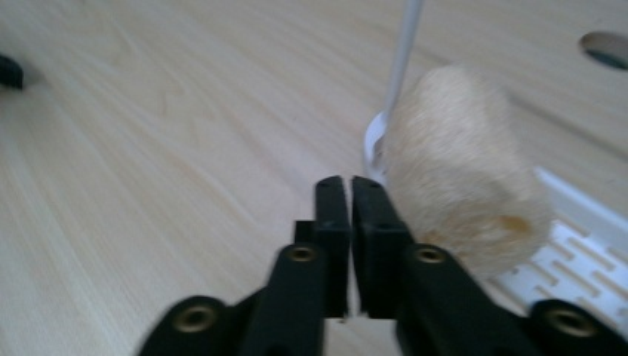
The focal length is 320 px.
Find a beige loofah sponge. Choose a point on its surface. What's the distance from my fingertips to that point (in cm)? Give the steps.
Where the fingertips would meet: pixel (338, 196), depth ≈ 11.2 cm
Beige loofah sponge: pixel (465, 189), depth ≈ 11.6 cm
Ahead = object depth - fingertip depth = 11.6 - 11.2 = 0.4 cm
Right of the fingertips ≈ 4.6 cm
Down from the fingertips ≈ -0.2 cm
Total distance = √(ahead² + right² + down²) = √(0.4² + 4.6² + (-0.2)²) = 4.6 cm
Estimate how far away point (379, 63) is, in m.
0.249
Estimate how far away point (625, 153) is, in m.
0.196
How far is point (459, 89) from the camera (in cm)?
14.1
